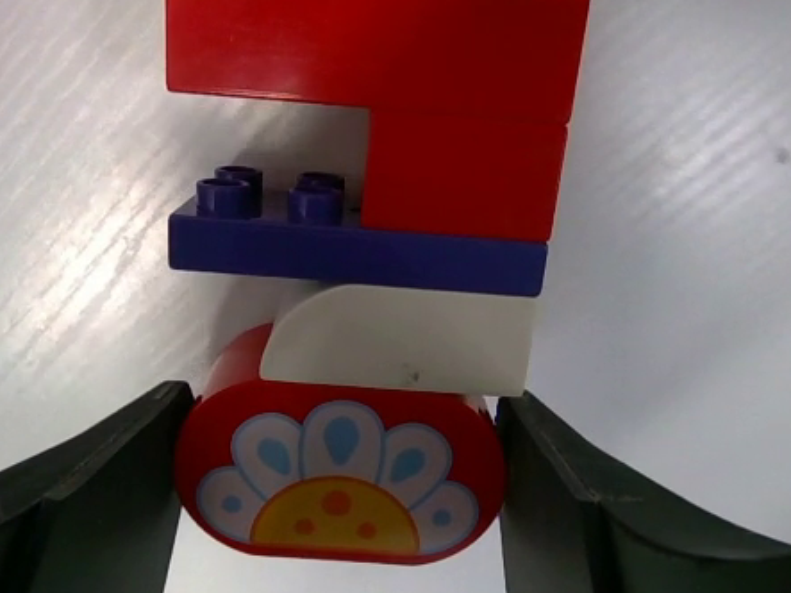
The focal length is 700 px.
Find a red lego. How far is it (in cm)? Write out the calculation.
Location: (295, 470)
Endpoints: (190, 415), (492, 520)
Size in the image = √((492 - 190)² + (520 - 415)²) = 320 px
Physical size ≈ 6.0 cm
Distance = focal length · physical size / size in the image = 700 · 6.0 / 320 = 13.1 cm
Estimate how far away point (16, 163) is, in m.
0.146
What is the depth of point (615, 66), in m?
0.143
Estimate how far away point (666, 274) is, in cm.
16.0
